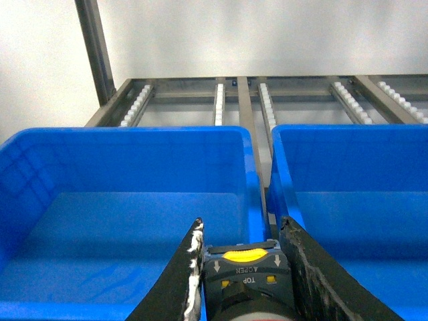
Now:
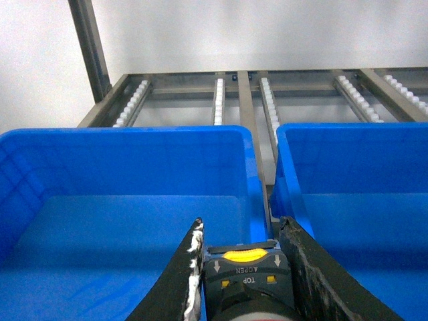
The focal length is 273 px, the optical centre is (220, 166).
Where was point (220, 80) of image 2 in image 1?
[220, 85]
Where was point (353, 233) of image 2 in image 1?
[345, 228]
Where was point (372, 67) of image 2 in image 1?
[366, 74]
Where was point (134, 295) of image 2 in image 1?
[139, 283]
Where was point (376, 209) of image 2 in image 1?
[366, 206]
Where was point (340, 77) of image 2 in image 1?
[336, 83]
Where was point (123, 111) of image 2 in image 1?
[127, 114]
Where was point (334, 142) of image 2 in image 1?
[327, 142]
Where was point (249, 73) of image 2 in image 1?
[248, 78]
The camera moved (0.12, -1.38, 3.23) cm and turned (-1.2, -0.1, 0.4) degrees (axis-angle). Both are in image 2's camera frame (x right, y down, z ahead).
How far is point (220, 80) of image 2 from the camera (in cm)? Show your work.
Same point in image 1: (220, 85)
Lens distortion: small
Corrected for the turn = (220, 85) rotated by (1.2, 0.1, -0.4) degrees = (220, 79)
Disparity in y = 79 - 80 = -1 px, too small to triangulate
Depth: about 100.9 cm
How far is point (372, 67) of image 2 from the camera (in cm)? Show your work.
Same point in image 1: (366, 74)
Lens distortion: small
Corrected for the turn = (366, 74) rotated by (1.2, 0.1, -0.4) degrees = (367, 66)
Disparity in x = 367 - 372 = -5 px, too small to triangulate
Depth: about 103.3 cm
